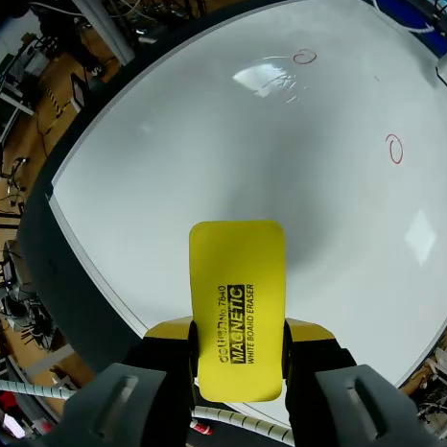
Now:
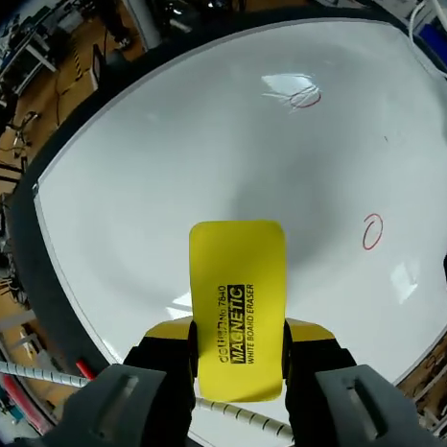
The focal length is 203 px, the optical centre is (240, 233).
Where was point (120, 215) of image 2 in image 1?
[161, 175]
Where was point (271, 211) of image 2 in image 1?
[312, 139]
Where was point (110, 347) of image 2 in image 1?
hidden
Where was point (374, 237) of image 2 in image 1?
[398, 153]
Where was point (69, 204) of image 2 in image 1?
[95, 188]
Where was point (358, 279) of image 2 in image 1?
[400, 190]
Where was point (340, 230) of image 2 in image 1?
[371, 149]
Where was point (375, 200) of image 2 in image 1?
[388, 124]
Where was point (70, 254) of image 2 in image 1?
[102, 240]
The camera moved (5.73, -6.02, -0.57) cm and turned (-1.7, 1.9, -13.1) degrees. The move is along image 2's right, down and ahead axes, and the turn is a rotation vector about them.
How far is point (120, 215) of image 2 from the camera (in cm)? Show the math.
Same point in image 1: (161, 175)
Lens distortion: too large to triangulate
Depth ≈ 18.6 cm
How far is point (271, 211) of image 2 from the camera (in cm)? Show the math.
Same point in image 1: (312, 139)
Lens distortion: too large to triangulate
Depth ≈ 18.4 cm
